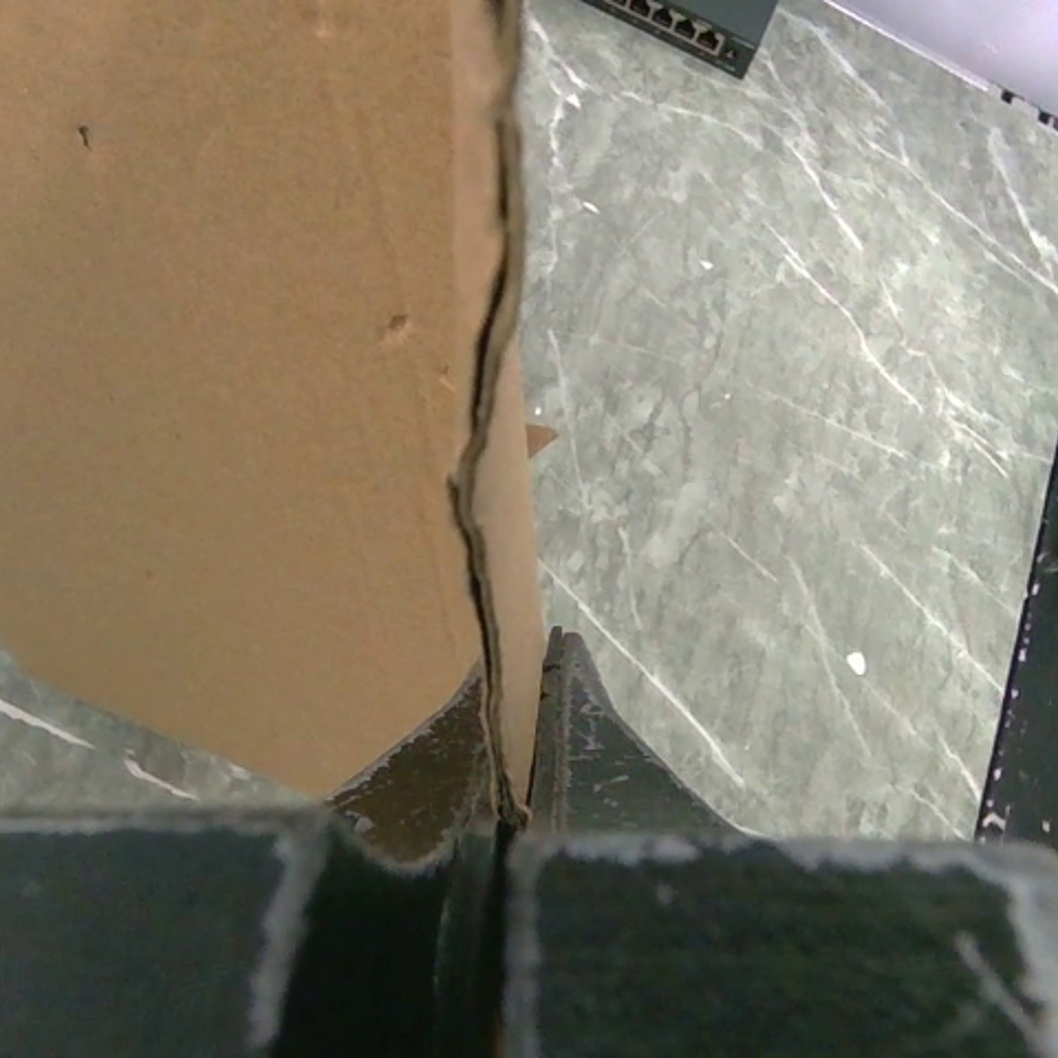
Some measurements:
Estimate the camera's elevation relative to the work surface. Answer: approx. 366 mm
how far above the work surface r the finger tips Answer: approx. 226 mm
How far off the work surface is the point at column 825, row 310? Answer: approx. 0 mm
